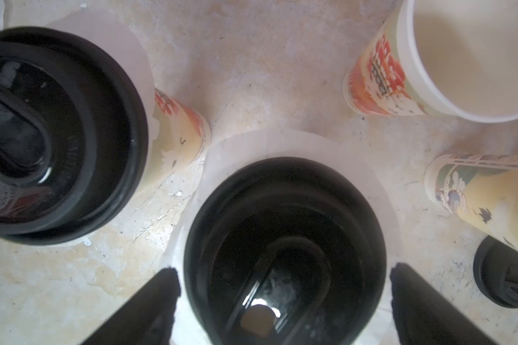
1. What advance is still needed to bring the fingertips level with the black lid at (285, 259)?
0.7 centimeters from the fingertips.
